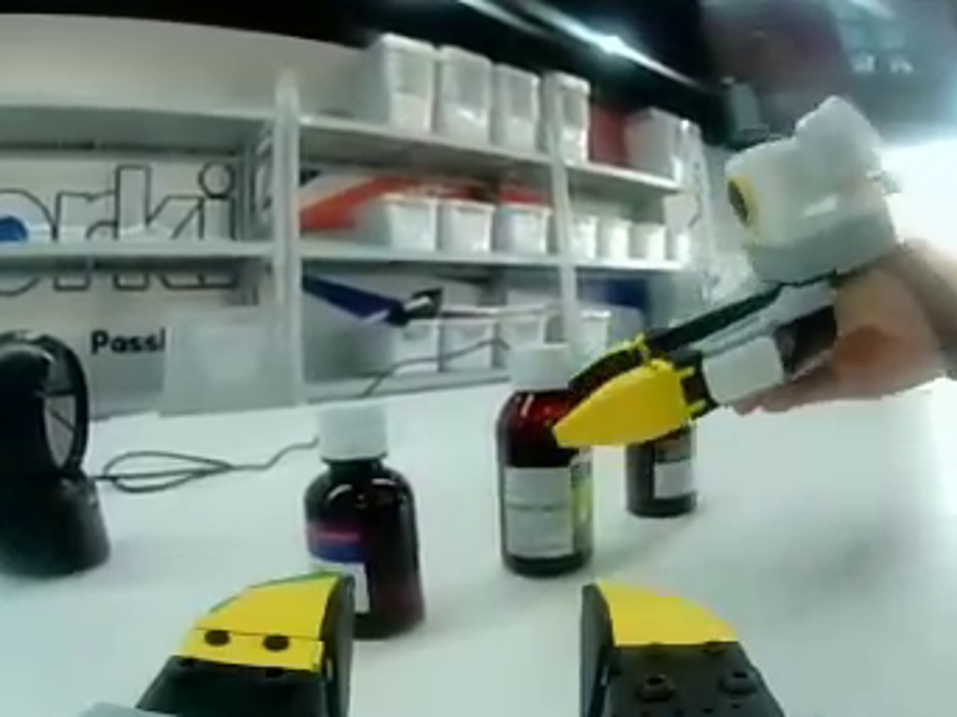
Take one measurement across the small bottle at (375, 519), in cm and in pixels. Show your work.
Actual size ≈ 4.2 cm
Edges: (309, 526), (415, 516)
Size in the image = √((415 − 309)² + (526 − 516)²) = 106 px
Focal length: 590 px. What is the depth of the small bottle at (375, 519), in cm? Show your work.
Depth = focal length × actual size / size in the image = 590 × 4.2 / 106 = 23.4 cm
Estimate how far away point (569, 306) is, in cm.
286.6
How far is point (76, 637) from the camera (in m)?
0.20
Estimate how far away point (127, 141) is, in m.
2.03
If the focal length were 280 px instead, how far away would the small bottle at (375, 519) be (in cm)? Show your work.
Depth = focal length × actual size / size in the image = 280 × 4.2 / 106 = 11.1 cm
